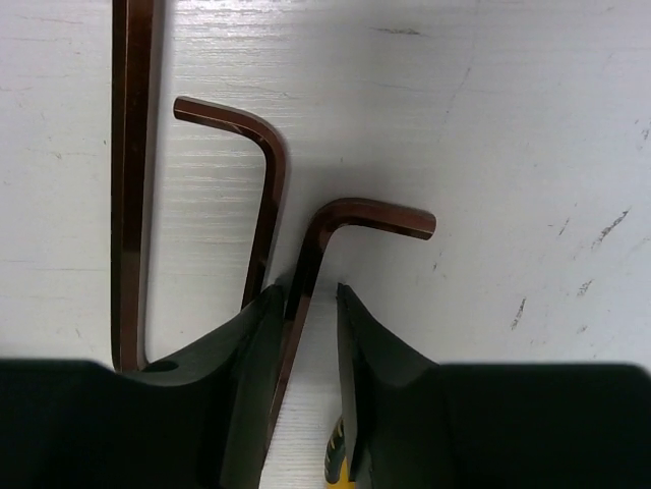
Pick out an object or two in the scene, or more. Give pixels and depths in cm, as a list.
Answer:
- brown hex key [331,229]: 13.5 cm

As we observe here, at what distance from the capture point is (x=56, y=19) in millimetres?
105

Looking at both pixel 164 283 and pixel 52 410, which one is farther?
pixel 164 283

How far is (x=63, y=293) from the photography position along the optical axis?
150mm

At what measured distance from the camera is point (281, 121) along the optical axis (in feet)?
0.387

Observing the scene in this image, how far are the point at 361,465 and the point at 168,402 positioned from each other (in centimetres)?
3.9

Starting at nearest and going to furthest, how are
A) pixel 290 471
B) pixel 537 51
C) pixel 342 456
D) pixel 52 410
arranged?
pixel 52 410 < pixel 537 51 < pixel 342 456 < pixel 290 471

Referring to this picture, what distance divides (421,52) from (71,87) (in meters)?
0.100

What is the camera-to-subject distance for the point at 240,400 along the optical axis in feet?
0.259

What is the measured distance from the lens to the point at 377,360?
8.0 cm

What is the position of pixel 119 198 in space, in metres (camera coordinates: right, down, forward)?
(-0.065, -0.017, 0.125)

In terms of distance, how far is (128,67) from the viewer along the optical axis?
0.349 feet

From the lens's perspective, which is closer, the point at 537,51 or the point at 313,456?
the point at 537,51

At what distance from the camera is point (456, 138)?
120mm

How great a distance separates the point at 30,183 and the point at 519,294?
0.175 m

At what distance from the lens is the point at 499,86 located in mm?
113

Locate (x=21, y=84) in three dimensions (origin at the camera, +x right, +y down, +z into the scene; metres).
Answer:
(-0.087, -0.048, 0.113)

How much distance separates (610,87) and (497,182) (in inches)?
1.55
